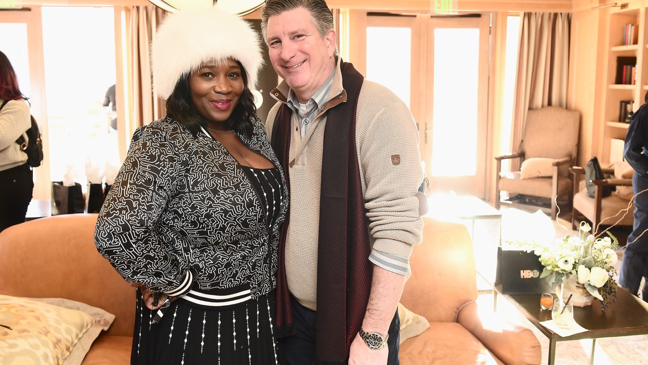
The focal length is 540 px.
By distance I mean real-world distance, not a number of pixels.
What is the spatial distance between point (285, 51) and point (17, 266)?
1604 millimetres

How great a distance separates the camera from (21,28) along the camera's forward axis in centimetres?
641

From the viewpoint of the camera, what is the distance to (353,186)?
1.32 meters

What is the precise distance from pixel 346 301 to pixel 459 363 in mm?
892

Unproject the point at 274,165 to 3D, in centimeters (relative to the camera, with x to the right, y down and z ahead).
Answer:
(-14, -5, 149)

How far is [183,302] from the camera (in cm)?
140

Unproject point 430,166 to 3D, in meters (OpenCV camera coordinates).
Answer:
(1.36, -0.20, 6.93)

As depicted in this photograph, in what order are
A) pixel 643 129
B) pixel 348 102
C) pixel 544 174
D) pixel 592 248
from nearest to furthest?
pixel 348 102 < pixel 592 248 < pixel 643 129 < pixel 544 174

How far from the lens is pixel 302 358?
4.86ft

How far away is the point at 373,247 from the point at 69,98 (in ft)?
20.8

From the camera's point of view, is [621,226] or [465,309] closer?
[465,309]

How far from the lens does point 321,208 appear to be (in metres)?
1.32

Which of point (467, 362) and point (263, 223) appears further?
point (467, 362)

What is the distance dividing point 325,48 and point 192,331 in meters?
0.80

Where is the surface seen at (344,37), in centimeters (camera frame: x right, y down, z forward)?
(25, -178, 662)

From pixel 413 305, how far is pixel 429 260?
211mm

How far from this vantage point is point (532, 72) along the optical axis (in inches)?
267

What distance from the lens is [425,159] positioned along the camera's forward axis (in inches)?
276

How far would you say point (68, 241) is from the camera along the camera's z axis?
227 centimetres

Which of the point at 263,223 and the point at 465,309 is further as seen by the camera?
the point at 465,309

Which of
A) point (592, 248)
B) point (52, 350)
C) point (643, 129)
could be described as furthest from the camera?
point (643, 129)

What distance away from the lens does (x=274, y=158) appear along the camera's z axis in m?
1.52

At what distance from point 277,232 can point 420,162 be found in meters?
0.44
